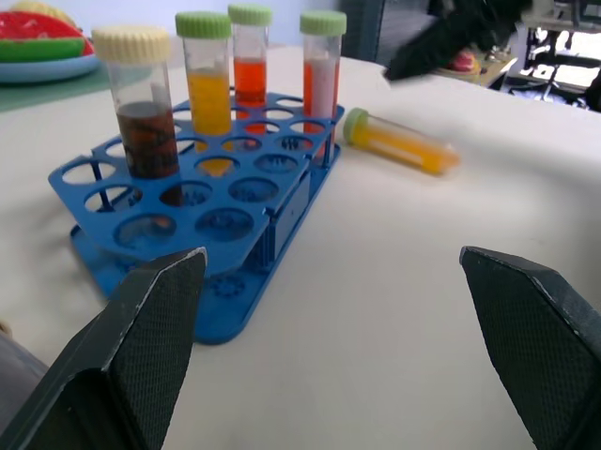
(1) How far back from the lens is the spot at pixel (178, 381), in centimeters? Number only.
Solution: 7.9
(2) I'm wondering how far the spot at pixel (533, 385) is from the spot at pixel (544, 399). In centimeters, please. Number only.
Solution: 0.3
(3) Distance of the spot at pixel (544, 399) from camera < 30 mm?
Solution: Nope.
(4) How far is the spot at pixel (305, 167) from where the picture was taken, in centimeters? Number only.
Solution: 23.6
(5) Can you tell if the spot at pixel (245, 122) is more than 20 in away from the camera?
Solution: Nope.
